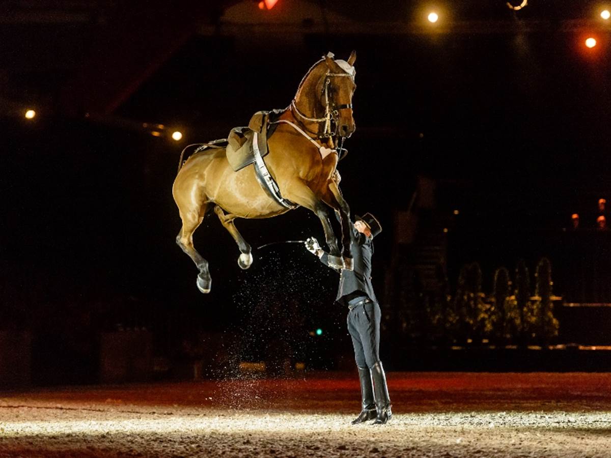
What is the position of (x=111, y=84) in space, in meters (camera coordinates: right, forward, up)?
(-3.05, 31.11, 2.27)

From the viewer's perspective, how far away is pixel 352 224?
17531mm

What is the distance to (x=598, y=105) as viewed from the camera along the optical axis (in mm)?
41625

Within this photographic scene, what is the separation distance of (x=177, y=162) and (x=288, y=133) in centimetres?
1598

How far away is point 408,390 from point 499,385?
2102 mm

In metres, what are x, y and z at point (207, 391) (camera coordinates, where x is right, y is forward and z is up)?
(-1.60, 32.31, -2.65)

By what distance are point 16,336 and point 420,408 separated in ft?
40.3

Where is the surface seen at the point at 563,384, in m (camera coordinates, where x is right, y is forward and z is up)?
(4.35, 33.41, -2.63)

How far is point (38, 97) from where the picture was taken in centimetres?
3425

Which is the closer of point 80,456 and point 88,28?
point 80,456

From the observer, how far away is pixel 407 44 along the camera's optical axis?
39687 millimetres

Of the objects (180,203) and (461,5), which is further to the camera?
(461,5)

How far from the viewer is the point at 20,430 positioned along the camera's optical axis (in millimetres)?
19844

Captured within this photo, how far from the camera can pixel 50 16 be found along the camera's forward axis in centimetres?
3422

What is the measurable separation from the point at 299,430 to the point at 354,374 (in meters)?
20.8

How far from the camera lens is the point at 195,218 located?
695 inches

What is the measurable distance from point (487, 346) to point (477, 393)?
41.0 feet

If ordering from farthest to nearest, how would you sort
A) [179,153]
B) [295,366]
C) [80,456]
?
1. [295,366]
2. [179,153]
3. [80,456]

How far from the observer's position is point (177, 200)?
17.7 meters

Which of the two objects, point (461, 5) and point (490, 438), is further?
point (461, 5)

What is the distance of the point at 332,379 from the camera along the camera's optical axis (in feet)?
122

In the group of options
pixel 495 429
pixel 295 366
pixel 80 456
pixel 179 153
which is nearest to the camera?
pixel 80 456

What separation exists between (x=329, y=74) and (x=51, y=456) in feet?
12.0
